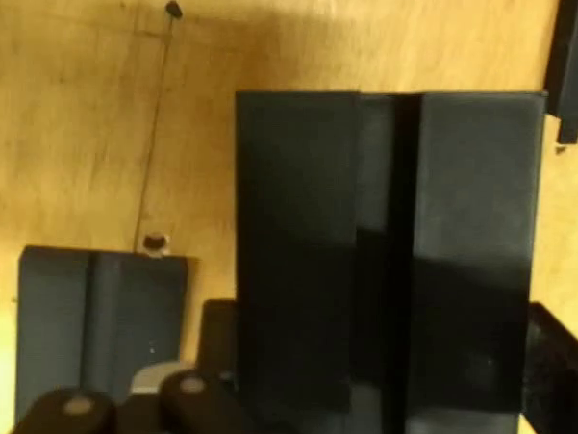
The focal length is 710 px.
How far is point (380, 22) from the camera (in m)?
0.260
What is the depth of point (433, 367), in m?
0.149
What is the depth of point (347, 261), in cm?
14.6
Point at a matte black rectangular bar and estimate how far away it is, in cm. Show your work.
Location: (478, 166)
Edges: (412, 287), (528, 296)
Size in the image = √((528 - 412)² + (296 - 287)²) = 116 px
Actual size ≈ 2.5 cm
Depth = focal length × actual size / size in the image = 710 × 2.5 / 116 = 15.3 cm
